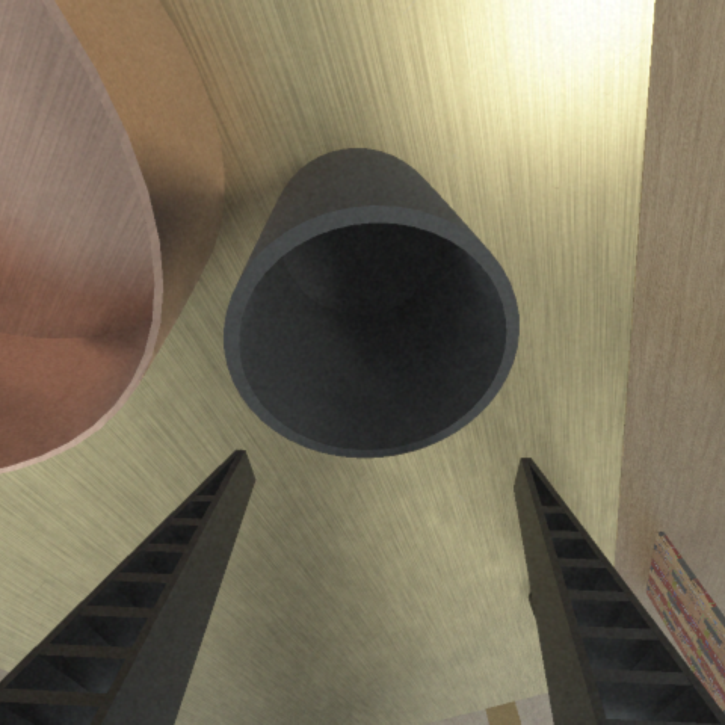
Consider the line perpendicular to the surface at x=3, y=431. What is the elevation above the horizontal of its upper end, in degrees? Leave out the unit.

1

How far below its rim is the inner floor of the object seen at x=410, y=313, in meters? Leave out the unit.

0.106

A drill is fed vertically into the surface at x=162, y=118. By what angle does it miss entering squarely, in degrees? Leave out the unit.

89

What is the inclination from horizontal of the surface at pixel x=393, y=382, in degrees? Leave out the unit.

90

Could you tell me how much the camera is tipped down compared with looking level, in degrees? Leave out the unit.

56

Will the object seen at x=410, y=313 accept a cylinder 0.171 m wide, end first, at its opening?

no

